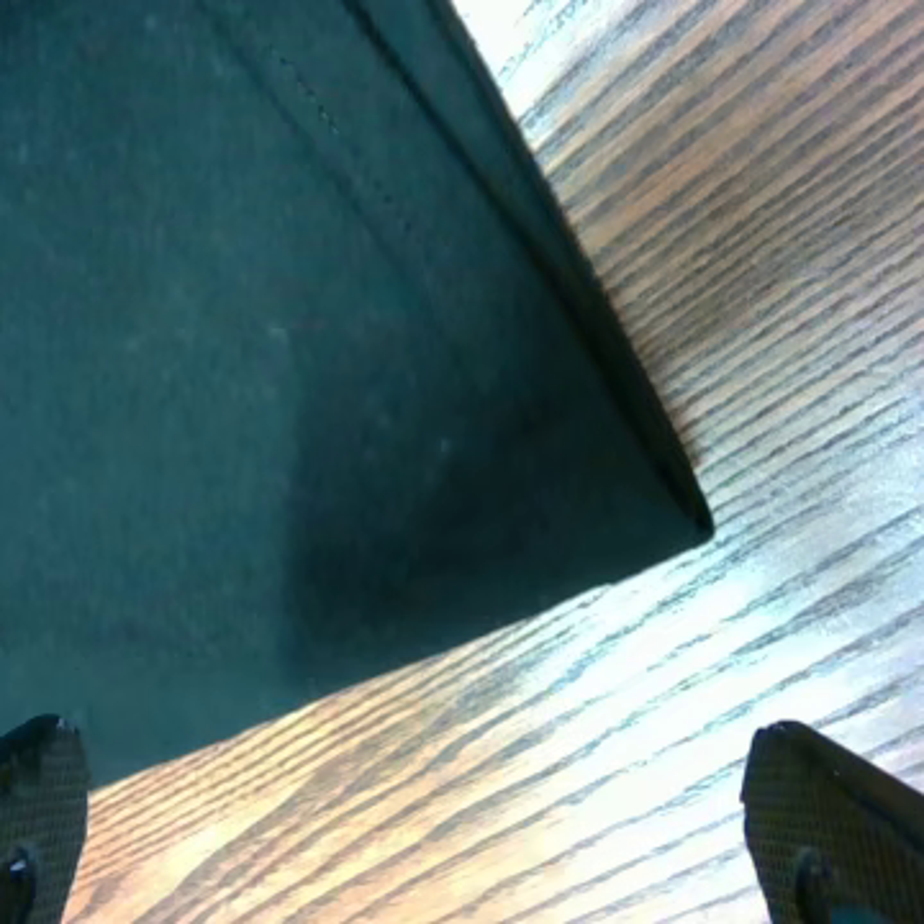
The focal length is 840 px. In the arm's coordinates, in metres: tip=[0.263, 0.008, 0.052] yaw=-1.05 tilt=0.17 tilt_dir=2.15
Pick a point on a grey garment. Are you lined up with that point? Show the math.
Grey garment: pixel (127, 424)
Where the gripper would land: (473, 507)
Error right in the picture ~ -0.066 m
Error up in the picture ~ 0.010 m
Picture right, in the arm's axes = (cos(yaw), sin(yaw)) = (cos(-1.05), sin(-1.05)) = (0.498, -0.867)
Picture up, in the arm's axes = (-sin(yaw), cos(yaw)) = (0.867, 0.498)
Move = error right * picture right + error up * picture up = -0.066 * (0.498, -0.867) + 0.010 * (0.867, 0.498) = (-0.024, 0.062) m
Goal = tip + move = (0.263, 0.008) + (-0.024, 0.062) = (0.239, 0.070) m
Distance to move = sqrt((-0.024)**2 + 0.062**2) = 0.066 m
Lined up (within 0.02 m)? 0.066 >= 0.02, so no
